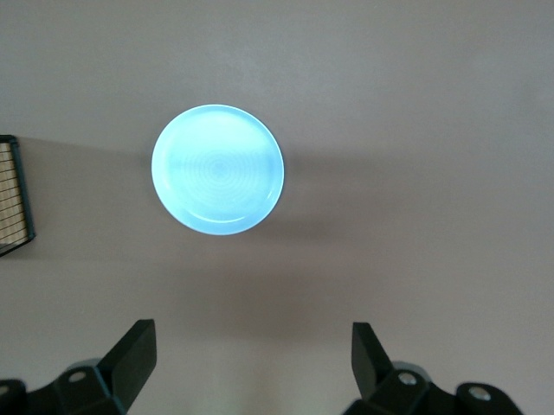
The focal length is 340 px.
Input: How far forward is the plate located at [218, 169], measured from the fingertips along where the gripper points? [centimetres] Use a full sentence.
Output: Along where the gripper points, the separation between its tips and the plate located at [218, 169] is 33.6 cm.
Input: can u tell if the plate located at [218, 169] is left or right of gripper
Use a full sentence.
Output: The plate located at [218, 169] lies to the gripper's left.
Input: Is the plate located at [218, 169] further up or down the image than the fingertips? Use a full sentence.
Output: In the image, the plate located at [218, 169] appears further up.
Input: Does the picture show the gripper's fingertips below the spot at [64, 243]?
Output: Yes.
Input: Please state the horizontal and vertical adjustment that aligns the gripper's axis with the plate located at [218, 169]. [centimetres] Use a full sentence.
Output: To center the plate located at [218, 169] on the tool axis, the gripper moves 7.4 cm left and 7.9 cm up.
